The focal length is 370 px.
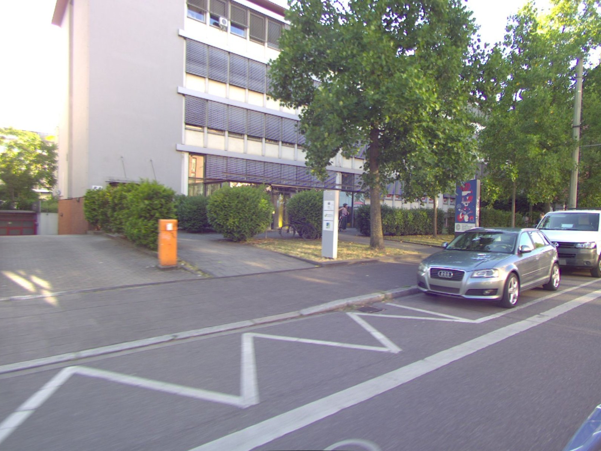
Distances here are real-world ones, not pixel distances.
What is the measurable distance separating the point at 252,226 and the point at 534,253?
9245 mm

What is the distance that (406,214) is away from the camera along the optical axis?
2116 cm

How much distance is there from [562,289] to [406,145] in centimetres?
659

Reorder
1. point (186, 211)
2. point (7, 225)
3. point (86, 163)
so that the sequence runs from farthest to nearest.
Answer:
point (7, 225) > point (86, 163) > point (186, 211)

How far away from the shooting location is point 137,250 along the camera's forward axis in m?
11.9

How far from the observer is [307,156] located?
42.0 feet

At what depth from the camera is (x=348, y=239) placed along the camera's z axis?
16.8 meters

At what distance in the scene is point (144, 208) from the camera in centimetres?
1084

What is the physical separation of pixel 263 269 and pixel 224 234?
17.0 ft

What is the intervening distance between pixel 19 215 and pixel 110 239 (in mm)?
28962

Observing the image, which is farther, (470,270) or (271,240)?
(271,240)

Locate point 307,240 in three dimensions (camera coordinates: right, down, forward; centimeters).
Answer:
(32, 60, 1585)

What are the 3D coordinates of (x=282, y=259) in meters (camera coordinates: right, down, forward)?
(-0.51, 0.96, 10.83)

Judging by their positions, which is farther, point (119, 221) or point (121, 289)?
point (119, 221)

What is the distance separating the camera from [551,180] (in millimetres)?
22445

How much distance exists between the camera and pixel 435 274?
22.8 feet

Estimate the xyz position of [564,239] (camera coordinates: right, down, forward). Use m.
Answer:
(7.62, 0.38, 10.59)

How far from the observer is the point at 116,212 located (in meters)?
13.4

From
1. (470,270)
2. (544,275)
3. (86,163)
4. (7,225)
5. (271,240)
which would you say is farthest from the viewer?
(7,225)

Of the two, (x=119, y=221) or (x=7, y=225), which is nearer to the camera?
(x=119, y=221)

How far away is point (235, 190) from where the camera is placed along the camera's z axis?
45.4ft

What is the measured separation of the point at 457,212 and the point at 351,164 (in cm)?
1592

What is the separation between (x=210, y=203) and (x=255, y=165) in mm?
12242
